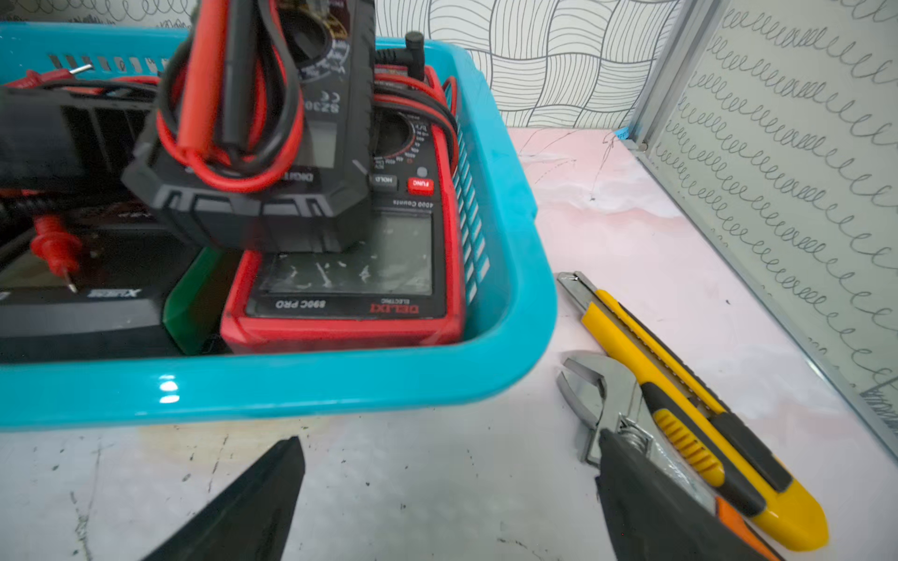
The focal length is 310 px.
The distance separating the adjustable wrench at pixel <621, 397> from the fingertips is 12.0 cm.
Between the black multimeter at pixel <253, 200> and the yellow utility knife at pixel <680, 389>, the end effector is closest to the black multimeter.
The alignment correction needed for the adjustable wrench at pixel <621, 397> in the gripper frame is 9.4 cm right and 4.2 cm down.
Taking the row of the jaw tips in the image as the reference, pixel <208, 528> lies below it.
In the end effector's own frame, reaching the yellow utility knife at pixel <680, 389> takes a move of 13.0 cm right, 4.3 cm down and 6.8 cm forward.
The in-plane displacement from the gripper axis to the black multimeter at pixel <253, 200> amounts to 5.5 cm left and 6.6 cm up.
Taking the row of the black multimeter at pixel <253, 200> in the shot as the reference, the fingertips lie below it.
